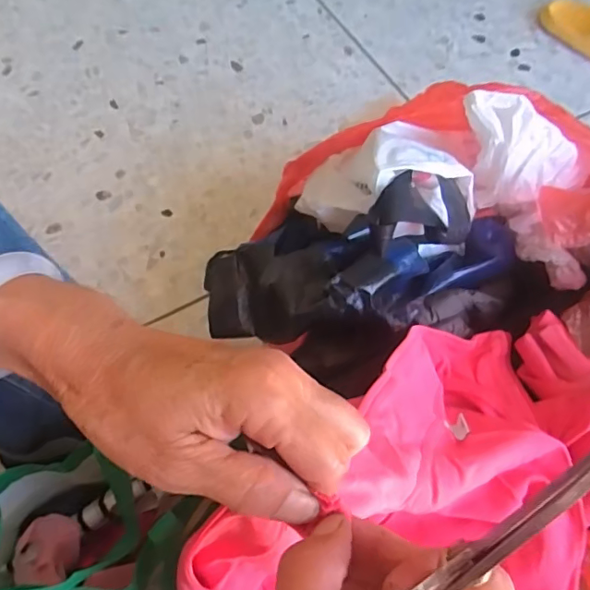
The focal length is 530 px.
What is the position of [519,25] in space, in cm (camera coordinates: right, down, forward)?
(42.0, -50.2, 100.5)

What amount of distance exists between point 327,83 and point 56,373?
0.87m

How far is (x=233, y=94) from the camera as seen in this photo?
0.95 meters

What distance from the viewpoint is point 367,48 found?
3.238 ft

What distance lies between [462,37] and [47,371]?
1015mm

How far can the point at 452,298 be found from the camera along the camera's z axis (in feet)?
1.65

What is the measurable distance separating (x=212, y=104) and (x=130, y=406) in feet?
2.76

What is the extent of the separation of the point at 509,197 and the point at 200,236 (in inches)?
18.31

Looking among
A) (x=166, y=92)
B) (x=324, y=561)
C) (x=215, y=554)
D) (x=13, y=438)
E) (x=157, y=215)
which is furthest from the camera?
(x=166, y=92)

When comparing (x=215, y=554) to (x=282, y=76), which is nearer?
(x=215, y=554)

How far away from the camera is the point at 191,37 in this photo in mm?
1027

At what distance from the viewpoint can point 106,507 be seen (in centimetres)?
51.6

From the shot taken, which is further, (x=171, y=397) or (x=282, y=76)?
(x=282, y=76)

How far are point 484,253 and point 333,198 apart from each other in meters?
0.16

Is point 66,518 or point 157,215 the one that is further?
point 157,215

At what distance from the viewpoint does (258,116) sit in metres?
0.91

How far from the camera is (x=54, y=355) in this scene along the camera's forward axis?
0.670 feet

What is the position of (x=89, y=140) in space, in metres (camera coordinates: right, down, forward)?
(-0.345, -0.257, 0.914)

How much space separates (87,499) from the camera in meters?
0.54

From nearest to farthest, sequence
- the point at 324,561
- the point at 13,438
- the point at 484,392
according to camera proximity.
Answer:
the point at 324,561
the point at 484,392
the point at 13,438

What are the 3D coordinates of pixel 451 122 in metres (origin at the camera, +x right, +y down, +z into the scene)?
(0.147, -0.161, 0.502)

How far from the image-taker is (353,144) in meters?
0.52

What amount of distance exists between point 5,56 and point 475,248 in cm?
96.3
